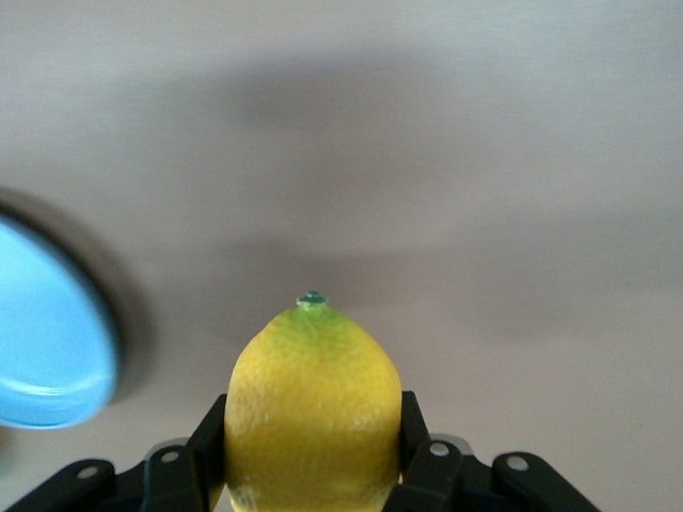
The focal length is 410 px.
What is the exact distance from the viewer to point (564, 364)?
0.841 ft

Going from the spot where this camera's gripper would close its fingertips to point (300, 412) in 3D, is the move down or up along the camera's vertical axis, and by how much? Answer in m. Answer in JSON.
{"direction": "up", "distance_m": 0.018}

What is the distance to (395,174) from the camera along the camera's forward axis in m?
0.22

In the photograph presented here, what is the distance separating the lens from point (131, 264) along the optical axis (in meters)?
0.28

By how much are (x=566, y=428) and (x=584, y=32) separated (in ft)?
0.79

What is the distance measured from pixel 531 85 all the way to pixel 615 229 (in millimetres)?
88

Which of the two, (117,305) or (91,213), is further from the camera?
(117,305)

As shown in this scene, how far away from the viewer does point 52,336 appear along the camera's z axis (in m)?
0.30

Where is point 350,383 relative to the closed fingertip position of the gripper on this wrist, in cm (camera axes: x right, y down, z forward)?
(1.3, -2.4, -4.7)

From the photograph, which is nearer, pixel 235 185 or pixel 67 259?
pixel 235 185

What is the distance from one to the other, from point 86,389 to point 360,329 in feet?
0.92

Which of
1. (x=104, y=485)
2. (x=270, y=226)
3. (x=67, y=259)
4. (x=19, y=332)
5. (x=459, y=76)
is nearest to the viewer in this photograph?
(x=104, y=485)

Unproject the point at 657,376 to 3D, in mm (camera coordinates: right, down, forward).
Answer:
(191, 72, 249)

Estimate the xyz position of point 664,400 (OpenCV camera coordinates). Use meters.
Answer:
(0.201, 0.090, 0.257)

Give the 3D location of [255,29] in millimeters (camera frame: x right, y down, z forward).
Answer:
(-43, -111, 199)

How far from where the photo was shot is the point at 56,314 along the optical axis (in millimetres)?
292

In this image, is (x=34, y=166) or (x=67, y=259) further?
(x=67, y=259)

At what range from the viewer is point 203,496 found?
113 millimetres

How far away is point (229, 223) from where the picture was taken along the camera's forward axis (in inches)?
9.82

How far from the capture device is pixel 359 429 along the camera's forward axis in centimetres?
11.3

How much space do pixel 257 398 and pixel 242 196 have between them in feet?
0.49

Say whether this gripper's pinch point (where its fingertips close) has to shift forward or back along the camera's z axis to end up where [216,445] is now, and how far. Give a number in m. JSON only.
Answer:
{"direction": "back", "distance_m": 0.038}

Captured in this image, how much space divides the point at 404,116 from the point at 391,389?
137 mm

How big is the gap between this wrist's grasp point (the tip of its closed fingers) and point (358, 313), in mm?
105

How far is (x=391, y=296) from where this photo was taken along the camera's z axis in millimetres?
254

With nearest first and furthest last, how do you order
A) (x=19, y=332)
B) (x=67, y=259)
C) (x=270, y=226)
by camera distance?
(x=270, y=226) < (x=67, y=259) < (x=19, y=332)

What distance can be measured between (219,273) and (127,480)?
0.549ft
